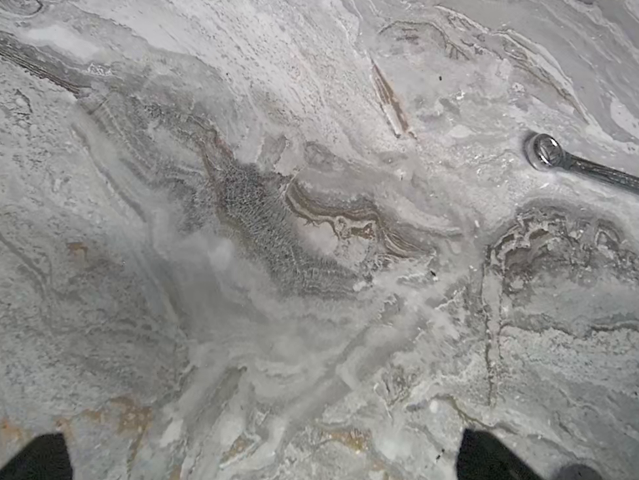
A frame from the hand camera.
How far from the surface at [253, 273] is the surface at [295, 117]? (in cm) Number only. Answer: 8.9
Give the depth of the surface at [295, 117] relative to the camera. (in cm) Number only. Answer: 24.5
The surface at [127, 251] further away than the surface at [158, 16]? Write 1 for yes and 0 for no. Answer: 0
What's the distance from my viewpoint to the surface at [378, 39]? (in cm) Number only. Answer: 28.3
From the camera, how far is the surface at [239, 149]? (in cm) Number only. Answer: 22.8
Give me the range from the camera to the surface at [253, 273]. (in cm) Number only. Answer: 21.3
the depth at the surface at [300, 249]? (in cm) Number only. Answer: 22.5
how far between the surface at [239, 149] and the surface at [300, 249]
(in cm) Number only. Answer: 5.9
